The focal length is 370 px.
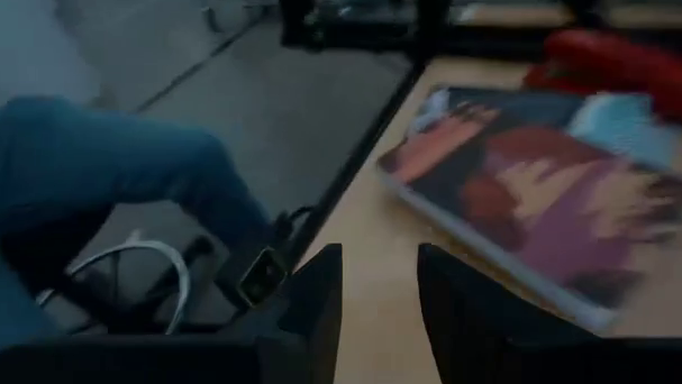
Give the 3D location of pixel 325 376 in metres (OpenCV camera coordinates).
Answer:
(-0.003, 0.037, 0.072)

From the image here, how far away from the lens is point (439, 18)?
523 mm

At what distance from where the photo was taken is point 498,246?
27.1 centimetres

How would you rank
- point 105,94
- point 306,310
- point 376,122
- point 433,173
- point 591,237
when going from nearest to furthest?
1. point 306,310
2. point 591,237
3. point 433,173
4. point 376,122
5. point 105,94

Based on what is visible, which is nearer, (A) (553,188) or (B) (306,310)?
(B) (306,310)

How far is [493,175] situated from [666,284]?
143 millimetres

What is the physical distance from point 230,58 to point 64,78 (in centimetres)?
104.5

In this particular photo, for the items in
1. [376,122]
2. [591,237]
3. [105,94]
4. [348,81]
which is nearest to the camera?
[591,237]

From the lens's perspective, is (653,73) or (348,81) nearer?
(653,73)

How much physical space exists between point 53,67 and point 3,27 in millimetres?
260

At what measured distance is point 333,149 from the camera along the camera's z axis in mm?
446

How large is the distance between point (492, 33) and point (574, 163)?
302mm

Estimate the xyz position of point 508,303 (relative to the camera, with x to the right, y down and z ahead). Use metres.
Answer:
(0.031, 0.021, 0.068)

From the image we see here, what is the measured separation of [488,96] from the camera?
1.365ft

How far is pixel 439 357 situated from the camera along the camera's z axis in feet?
0.269

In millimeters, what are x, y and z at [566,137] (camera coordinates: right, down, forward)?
(214, -52, 343)

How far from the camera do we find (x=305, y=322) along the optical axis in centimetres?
6.1

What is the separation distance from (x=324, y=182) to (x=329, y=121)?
11.7 cm

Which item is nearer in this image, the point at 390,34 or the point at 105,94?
the point at 390,34

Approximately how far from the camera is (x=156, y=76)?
211.8cm

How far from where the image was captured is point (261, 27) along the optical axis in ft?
7.578

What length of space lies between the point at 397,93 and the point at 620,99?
0.824ft

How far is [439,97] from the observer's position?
426mm
